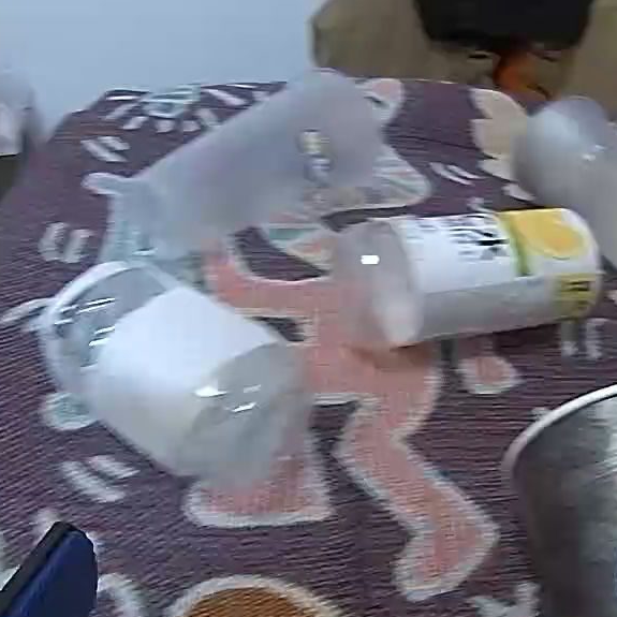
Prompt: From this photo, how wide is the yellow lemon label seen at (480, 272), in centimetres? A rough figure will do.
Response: 6 cm

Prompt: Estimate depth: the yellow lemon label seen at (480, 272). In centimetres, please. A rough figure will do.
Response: 31 cm

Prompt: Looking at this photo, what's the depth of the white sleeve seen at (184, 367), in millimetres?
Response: 235 mm

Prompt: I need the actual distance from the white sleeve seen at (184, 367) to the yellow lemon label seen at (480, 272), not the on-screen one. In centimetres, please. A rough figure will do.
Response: 15 cm

